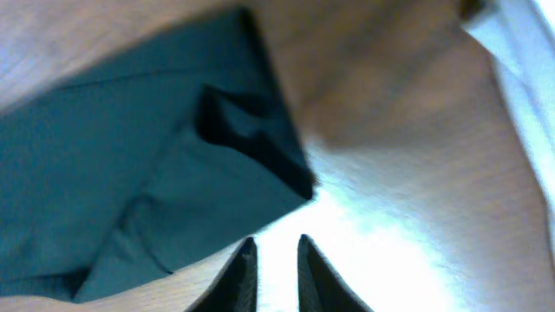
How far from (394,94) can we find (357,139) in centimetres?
2.3

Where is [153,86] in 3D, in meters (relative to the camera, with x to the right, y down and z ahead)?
(-0.058, -0.033, 0.134)

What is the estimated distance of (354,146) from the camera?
0.401 feet

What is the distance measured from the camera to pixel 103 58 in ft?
0.45

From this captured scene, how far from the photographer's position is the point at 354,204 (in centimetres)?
13.1

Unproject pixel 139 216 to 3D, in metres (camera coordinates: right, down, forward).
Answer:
(-0.078, 0.036, 0.162)

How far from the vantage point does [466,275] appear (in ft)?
0.42

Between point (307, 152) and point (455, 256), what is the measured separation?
0.08 meters

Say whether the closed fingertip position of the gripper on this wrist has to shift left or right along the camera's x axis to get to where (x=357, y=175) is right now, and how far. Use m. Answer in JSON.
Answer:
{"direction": "right", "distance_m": 0.037}

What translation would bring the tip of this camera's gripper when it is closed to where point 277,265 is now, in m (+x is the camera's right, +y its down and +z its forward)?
(0.002, 0.025, 0.057)

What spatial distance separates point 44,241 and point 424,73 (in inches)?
9.48

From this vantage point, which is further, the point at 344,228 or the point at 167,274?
the point at 167,274

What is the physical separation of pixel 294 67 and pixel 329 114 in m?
0.03

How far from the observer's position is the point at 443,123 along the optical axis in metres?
0.11

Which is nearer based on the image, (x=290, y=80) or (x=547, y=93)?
(x=547, y=93)

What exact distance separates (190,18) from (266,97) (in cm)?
4.7

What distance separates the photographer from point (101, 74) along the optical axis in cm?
13.8

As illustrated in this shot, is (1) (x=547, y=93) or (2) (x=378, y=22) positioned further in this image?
(2) (x=378, y=22)

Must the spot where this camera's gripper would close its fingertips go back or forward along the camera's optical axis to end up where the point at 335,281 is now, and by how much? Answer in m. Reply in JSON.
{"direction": "back", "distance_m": 0.031}

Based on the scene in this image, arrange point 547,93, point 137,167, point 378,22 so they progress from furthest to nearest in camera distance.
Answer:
point 137,167 → point 378,22 → point 547,93

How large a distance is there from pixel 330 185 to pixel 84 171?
5.39 inches

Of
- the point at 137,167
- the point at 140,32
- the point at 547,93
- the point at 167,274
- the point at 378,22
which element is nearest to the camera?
the point at 547,93

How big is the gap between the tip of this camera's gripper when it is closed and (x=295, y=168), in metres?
0.05

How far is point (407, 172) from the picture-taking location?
12.1cm

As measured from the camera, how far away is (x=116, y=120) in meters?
0.14

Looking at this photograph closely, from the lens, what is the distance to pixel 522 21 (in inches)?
3.05

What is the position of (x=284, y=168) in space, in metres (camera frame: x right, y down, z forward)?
(0.005, 0.006, 0.133)
